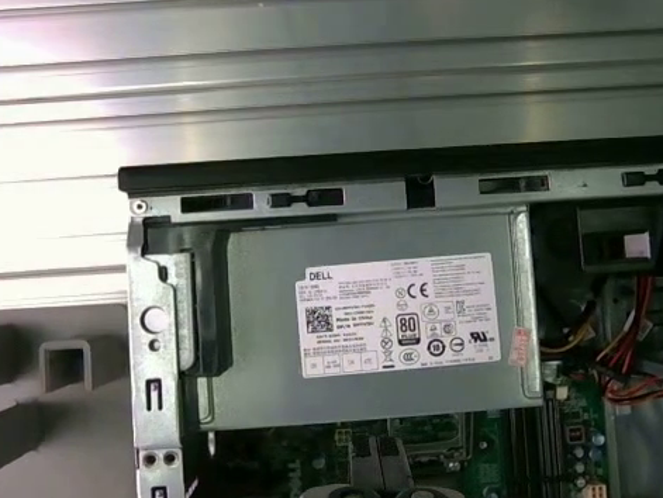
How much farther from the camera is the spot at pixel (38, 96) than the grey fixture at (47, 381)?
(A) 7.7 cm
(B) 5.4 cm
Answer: B
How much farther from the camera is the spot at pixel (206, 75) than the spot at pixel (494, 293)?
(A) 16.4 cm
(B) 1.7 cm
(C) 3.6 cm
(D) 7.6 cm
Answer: A
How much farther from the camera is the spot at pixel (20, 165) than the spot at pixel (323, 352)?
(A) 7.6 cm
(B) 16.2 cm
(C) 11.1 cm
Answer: B
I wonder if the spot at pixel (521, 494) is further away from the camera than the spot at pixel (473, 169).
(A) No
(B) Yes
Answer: B
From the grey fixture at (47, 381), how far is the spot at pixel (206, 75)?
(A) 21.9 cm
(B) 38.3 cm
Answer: A
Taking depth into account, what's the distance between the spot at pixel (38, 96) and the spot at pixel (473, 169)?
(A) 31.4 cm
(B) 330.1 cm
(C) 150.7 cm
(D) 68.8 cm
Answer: A
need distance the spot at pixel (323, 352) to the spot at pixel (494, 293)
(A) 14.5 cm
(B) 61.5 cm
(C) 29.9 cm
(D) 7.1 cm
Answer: D
